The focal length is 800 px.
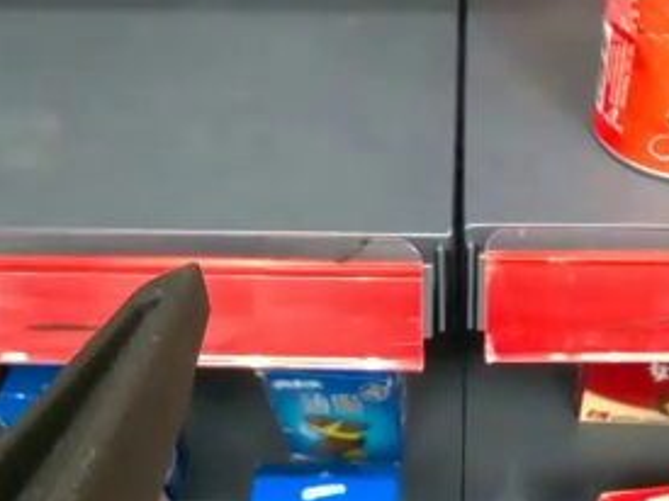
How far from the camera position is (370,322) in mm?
257

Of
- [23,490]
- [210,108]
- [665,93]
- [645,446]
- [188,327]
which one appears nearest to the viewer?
[23,490]

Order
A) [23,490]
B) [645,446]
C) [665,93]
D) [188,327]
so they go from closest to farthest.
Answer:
[23,490] → [188,327] → [665,93] → [645,446]

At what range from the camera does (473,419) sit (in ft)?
2.024

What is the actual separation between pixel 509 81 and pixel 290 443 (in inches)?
13.94

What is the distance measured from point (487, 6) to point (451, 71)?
1.85 inches

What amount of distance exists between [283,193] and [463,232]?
61mm

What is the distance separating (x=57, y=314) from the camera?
27.1 cm

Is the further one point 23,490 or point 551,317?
point 551,317

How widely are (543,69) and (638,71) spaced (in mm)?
68

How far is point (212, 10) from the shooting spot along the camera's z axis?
0.349m

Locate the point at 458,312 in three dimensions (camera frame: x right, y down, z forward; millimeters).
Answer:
(43, 21, 268)

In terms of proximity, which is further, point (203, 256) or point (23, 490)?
point (203, 256)

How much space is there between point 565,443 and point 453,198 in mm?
389

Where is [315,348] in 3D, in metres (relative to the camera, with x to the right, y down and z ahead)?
(-0.005, 0.032, 0.263)

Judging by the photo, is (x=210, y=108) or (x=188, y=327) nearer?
(x=188, y=327)

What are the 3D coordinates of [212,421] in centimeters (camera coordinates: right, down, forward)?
(-9.0, 13.4, 63.8)

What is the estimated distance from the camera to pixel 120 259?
26.3cm

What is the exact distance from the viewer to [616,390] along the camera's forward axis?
0.577 meters

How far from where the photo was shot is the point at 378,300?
0.834 ft

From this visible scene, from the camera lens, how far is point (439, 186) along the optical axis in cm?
26.8

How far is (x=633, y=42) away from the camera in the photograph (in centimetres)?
23.4

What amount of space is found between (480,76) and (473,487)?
1.215 feet
